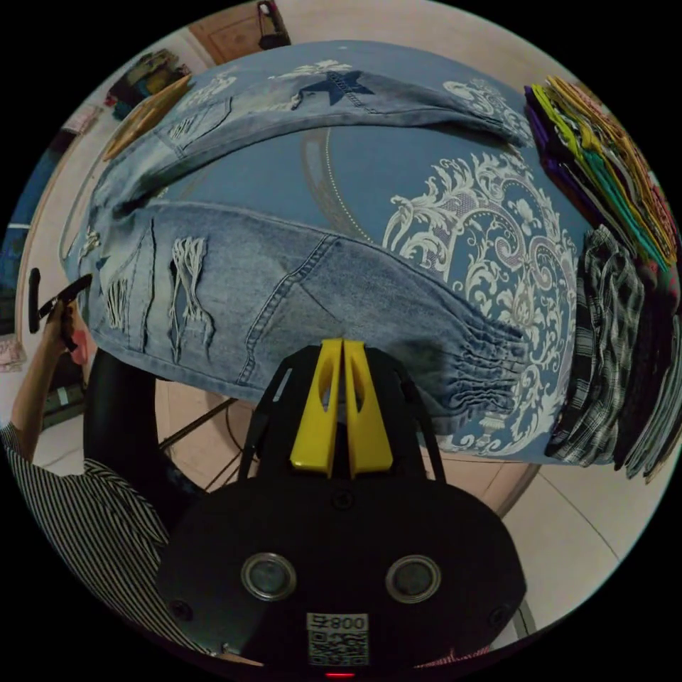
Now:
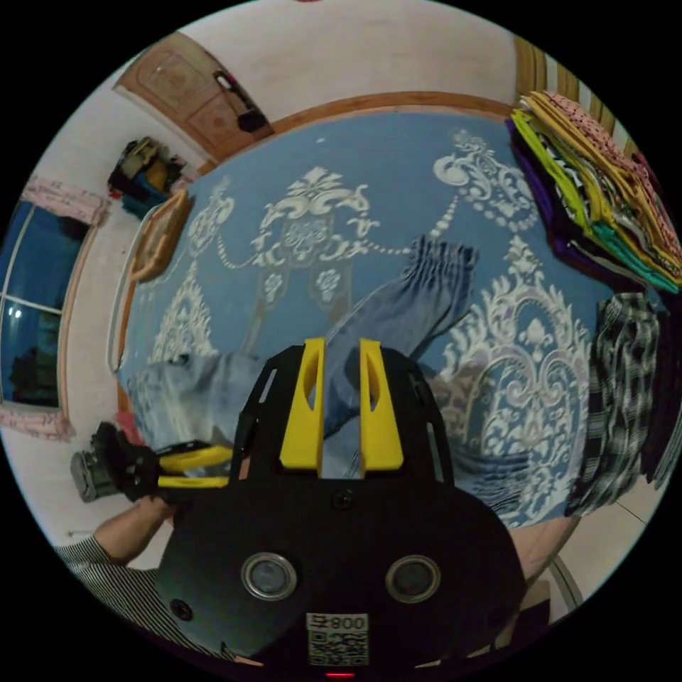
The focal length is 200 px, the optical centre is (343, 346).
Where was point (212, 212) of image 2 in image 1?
[208, 89]
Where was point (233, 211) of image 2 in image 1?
[231, 84]
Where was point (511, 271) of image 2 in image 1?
[501, 156]
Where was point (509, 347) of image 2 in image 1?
[496, 205]
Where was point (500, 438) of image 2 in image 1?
[488, 296]
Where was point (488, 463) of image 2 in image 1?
[477, 315]
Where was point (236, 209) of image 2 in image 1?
[235, 83]
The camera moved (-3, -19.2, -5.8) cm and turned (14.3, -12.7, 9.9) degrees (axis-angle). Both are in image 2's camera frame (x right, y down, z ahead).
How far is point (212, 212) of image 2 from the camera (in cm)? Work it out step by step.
Same point in image 1: (208, 89)
Lens distortion: too large to triangulate
Depth by eye ≈ 51.5 cm
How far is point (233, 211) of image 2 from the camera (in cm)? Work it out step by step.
Same point in image 1: (231, 84)
Lens distortion: too large to triangulate
Depth by eye ≈ 47.5 cm
